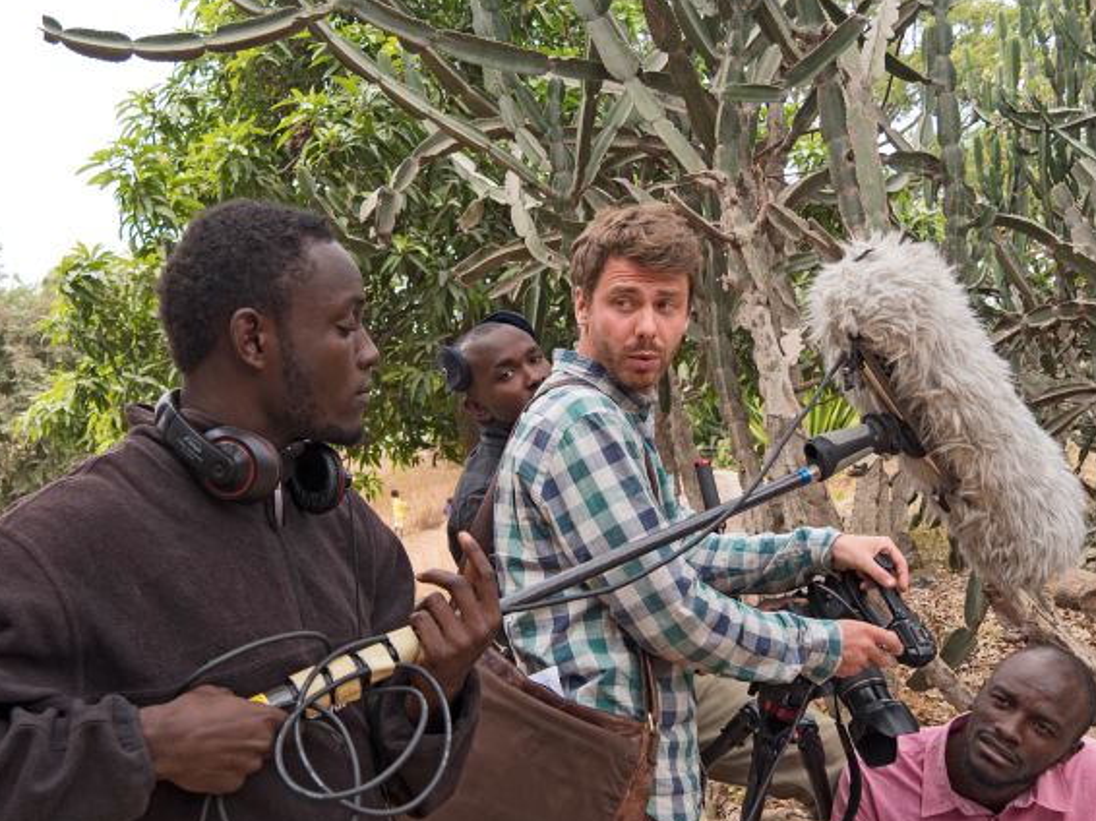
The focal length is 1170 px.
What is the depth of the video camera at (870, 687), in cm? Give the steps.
Edge pixels: (854, 573), (874, 767)
Real size ≈ 35.5 cm
Size in the image = √((874 − 854)² + (767 − 573)²) = 195 px
Depth = focal length × real size ÷ size in the image = 1170 × 35.5 ÷ 195 = 213.0 cm
